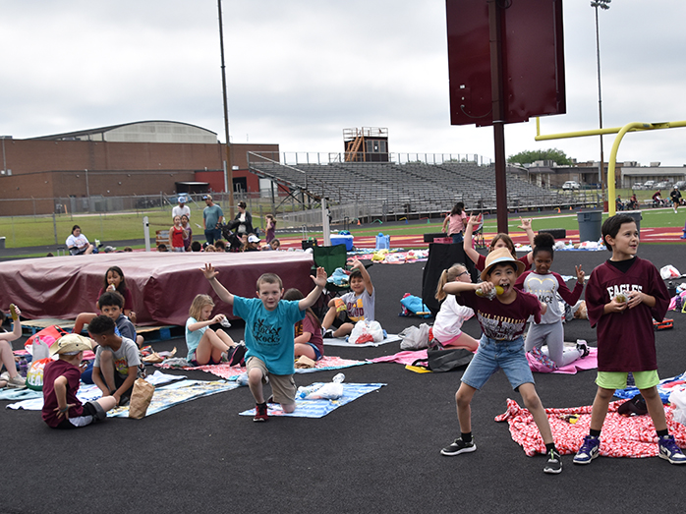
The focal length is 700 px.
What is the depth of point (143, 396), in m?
6.30
